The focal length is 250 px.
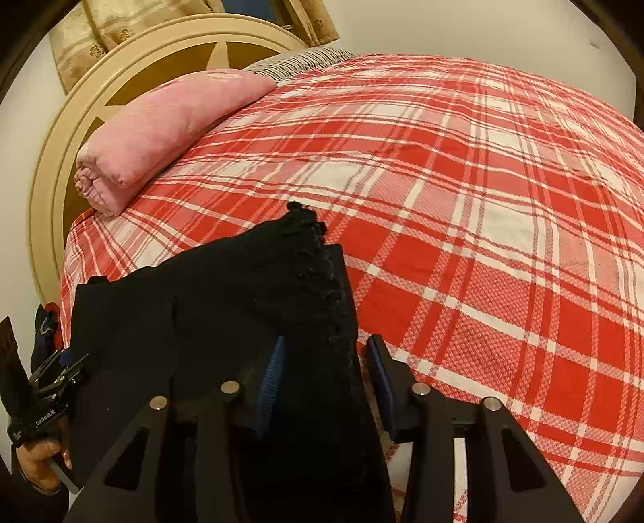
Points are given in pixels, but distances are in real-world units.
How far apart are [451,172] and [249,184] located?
0.192 meters

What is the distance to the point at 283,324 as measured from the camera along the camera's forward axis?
0.128m

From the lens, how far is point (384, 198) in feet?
0.549

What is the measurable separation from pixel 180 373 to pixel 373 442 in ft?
0.388

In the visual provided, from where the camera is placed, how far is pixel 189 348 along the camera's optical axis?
136mm

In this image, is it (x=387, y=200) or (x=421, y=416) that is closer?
(x=421, y=416)

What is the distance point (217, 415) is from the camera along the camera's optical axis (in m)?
0.062

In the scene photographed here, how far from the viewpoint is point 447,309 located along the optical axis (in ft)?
0.369

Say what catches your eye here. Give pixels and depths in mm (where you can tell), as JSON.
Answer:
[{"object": "red plaid bedspread", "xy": [503, 225], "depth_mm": 127}, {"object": "cream headboard", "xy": [52, 177]}]

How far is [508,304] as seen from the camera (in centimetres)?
10.2

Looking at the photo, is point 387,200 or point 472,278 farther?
point 387,200

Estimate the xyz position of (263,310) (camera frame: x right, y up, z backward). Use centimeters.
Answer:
(-3.5, -1.9, -13.6)

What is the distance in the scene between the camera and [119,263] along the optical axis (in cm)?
25.0

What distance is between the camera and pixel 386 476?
0.249 feet

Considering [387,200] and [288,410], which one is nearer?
[288,410]

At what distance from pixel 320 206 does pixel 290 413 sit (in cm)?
14.1

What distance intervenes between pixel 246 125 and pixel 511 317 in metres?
0.477

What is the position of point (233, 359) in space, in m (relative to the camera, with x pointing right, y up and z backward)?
(-0.051, -0.046, -0.125)
